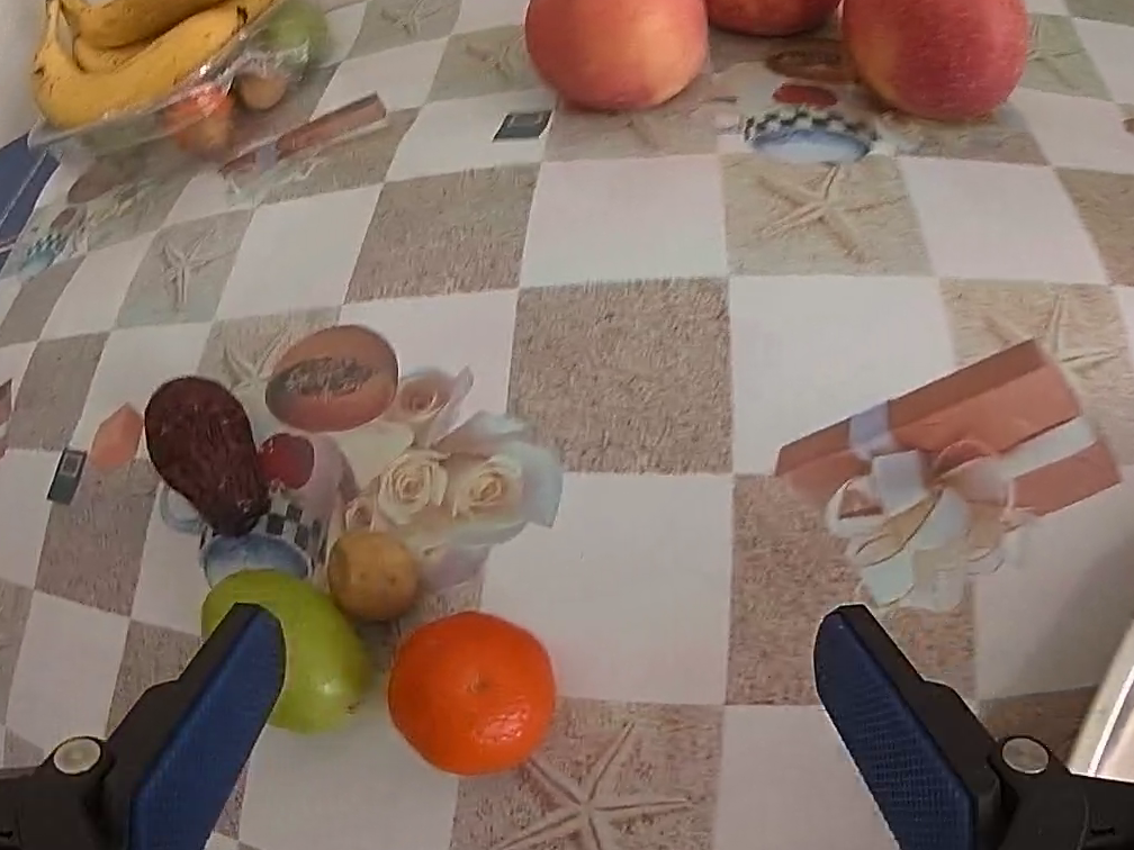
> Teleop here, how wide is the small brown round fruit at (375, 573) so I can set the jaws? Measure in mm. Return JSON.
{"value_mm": 25}
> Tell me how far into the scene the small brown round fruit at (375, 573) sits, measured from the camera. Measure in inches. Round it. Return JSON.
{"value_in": 7}
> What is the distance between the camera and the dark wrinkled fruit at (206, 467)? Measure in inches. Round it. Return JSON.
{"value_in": 8}
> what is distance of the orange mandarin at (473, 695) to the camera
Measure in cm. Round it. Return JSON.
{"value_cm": 14}
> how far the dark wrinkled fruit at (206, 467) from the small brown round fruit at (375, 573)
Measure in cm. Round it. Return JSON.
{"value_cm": 7}
